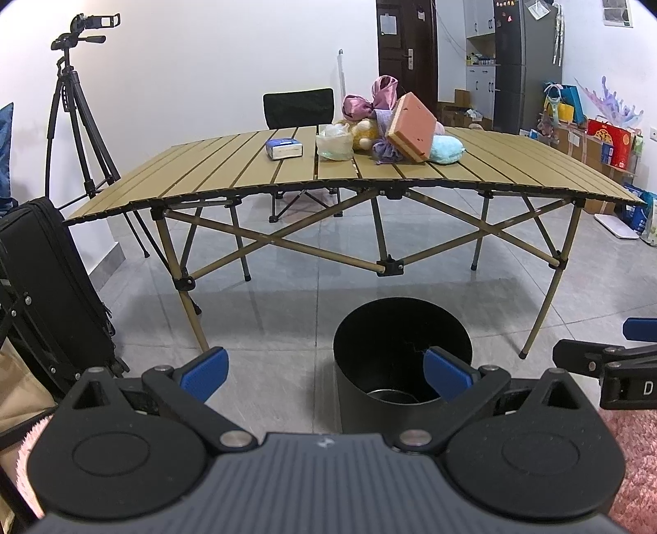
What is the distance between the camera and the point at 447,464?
0.162ft

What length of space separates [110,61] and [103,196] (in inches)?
81.80

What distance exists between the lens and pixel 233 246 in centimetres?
127.3

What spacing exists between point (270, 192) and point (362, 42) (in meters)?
1.81

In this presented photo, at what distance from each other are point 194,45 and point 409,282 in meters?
2.00

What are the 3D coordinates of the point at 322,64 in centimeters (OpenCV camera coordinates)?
(-2.8, -134.2, 163.4)

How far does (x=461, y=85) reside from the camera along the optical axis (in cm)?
350.0

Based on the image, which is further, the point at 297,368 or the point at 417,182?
the point at 297,368

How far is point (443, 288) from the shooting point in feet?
3.16

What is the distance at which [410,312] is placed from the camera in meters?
0.54

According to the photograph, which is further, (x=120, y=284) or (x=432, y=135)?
(x=120, y=284)

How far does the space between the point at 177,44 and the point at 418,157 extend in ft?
6.79

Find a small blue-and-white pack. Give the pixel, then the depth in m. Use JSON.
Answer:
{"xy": [283, 148], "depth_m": 0.491}

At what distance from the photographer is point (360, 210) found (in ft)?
4.89

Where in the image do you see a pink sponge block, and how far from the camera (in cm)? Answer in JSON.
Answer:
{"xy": [415, 123], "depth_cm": 41.5}

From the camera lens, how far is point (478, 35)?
273.0cm

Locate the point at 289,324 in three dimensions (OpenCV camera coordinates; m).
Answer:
(-0.109, 0.145, 0.878)

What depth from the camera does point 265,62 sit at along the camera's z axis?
1.61m

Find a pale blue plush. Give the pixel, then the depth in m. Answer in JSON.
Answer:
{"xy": [445, 149], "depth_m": 0.433}

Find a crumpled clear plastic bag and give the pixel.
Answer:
(335, 143)

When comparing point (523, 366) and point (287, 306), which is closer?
point (523, 366)
